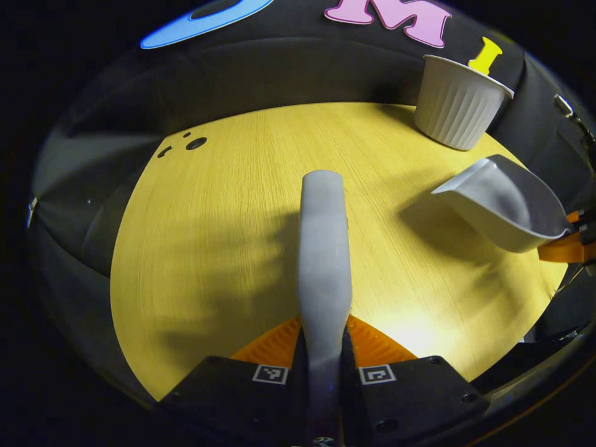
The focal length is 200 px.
How far is the point at (227, 251) from where the picture was taken? Tell me briefly.
Answer: The depth is 208 millimeters.
From this vantage point, how far off is the point at (443, 125)? Tell me briefly.
Answer: It's 256 millimeters away.
What's the z-distance of the point at (423, 209) from the camera? Tell me briefly.
Answer: It's 218 millimeters away.
How long would a straight line from the point at (371, 332) to the point at (240, 173) be? Tell me briefly.
Answer: It comes to 270 millimeters.
How distant is the point at (423, 209) from the point at (227, 251)? Tell me briefly.
Answer: About 246 millimeters, straight-line.
Identify whichever of the point at (296, 96) and the point at (249, 285) lies farther from the camera. Tell me briefly.
Answer: The point at (296, 96) is the farther one.
